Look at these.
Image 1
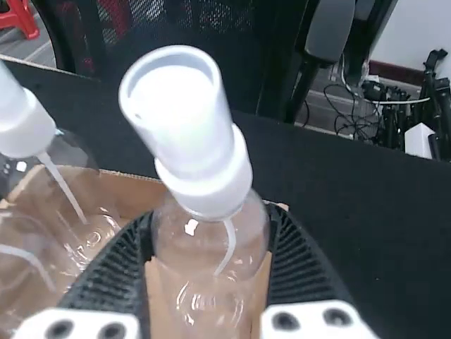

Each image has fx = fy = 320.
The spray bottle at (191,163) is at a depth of 7.6 cm.
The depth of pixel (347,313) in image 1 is 7.6 cm.
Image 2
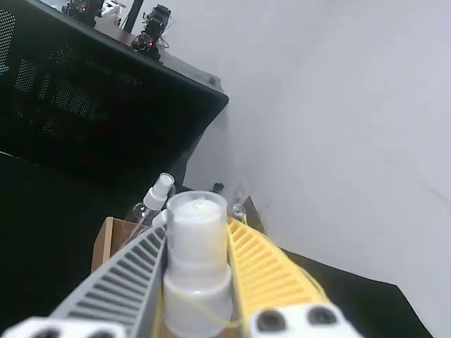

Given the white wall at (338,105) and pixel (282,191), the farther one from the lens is pixel (282,191).
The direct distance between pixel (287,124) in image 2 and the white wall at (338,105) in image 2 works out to 32.1 cm.
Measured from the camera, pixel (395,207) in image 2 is 85.4 cm away.
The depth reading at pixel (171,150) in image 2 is 70.9 cm.
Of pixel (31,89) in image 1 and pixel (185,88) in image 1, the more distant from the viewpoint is pixel (31,89) in image 1.
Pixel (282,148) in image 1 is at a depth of 26.9 cm.
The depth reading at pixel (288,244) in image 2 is 125.3 cm.
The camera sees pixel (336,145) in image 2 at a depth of 112.1 cm.
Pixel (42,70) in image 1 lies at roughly 31.7 cm from the camera.
